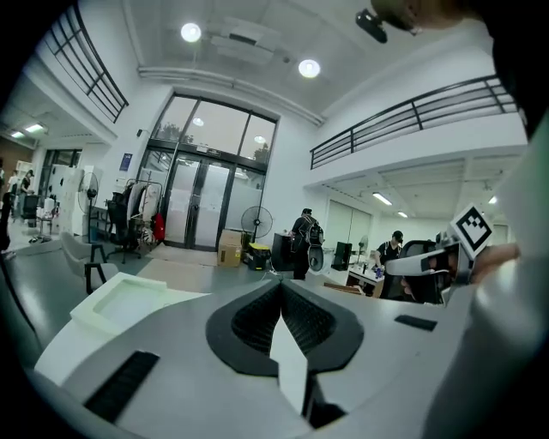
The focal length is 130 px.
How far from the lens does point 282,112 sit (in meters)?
3.570

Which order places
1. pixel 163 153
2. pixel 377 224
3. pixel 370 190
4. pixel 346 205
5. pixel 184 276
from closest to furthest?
pixel 184 276, pixel 163 153, pixel 370 190, pixel 346 205, pixel 377 224

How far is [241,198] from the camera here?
3.484m

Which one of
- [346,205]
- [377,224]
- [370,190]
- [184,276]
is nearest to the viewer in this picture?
[184,276]

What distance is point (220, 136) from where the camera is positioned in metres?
3.150

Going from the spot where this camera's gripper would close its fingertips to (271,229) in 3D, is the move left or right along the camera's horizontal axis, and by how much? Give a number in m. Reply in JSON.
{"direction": "left", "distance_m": 0.190}

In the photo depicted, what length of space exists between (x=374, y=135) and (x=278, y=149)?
2524 millimetres

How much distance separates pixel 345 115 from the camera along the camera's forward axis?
289.9 centimetres

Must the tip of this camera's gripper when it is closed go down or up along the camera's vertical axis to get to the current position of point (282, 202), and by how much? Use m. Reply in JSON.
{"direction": "up", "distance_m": 0.483}

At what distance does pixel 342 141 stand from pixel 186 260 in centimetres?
460.0

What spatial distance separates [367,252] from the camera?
5482 mm

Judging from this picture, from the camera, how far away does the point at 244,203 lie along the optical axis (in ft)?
11.535

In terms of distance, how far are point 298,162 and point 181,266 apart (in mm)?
4002

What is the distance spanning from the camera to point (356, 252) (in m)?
5.218

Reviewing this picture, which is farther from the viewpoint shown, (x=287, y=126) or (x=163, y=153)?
(x=287, y=126)

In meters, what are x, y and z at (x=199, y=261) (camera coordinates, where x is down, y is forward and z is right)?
(0.919, 2.422, -1.665)

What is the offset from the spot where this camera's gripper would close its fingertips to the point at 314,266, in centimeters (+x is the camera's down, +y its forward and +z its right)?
(76.6, 195.9, 60.2)

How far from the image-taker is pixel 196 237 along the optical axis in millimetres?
3017

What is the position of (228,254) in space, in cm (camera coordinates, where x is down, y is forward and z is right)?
(76.7, 256.7, -103.9)

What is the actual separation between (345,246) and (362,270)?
239.2 centimetres

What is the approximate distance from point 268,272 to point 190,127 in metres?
4.381

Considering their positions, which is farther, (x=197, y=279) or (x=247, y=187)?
(x=247, y=187)

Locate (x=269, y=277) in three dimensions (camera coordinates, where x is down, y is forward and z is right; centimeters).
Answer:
(119.8, 245.8, -16.8)

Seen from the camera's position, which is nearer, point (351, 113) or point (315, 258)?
point (315, 258)

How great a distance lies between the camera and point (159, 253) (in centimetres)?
212.4

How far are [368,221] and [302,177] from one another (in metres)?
4.298

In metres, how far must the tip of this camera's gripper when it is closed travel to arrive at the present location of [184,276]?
2.371
